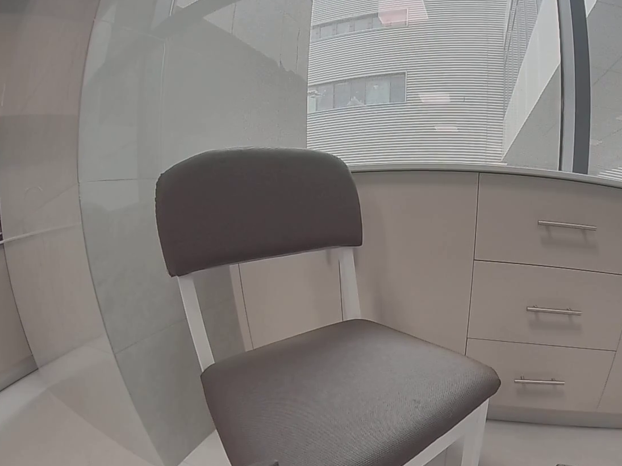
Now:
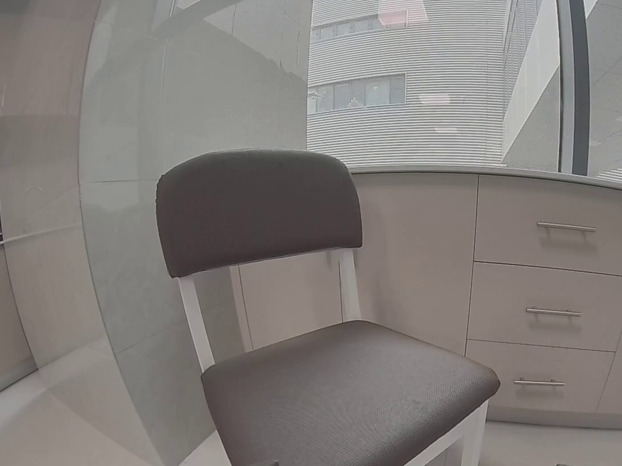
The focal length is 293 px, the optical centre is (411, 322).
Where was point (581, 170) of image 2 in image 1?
[582, 169]
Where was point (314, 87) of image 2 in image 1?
[314, 86]
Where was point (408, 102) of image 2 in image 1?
[408, 100]
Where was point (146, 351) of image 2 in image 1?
[146, 350]
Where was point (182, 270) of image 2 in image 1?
[181, 269]
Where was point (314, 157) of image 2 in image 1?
[314, 155]
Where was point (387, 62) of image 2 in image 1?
[387, 61]
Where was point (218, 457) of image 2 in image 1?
[218, 457]
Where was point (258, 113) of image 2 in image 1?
[258, 112]
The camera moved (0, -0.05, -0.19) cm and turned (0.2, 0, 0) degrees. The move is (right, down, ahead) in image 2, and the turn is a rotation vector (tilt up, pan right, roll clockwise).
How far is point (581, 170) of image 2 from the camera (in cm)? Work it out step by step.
Same point in image 1: (582, 169)
Lens distortion: too large to triangulate
Depth by eye ≈ 95.6 cm
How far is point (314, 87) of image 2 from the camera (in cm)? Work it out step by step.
Same point in image 1: (314, 86)
Lens distortion: too large to triangulate
Depth by eye ≈ 113.4 cm
